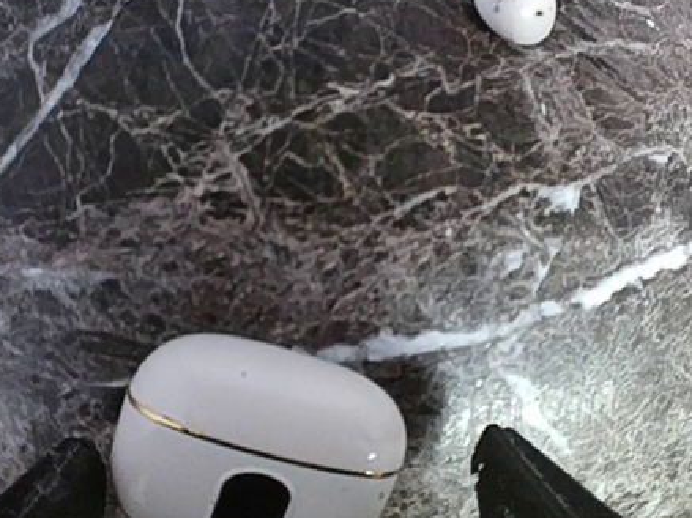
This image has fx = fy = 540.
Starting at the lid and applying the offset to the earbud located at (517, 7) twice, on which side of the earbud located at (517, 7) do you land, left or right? Right.
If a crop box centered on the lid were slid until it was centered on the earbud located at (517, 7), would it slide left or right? Right.
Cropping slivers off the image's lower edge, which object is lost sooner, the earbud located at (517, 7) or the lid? The lid.
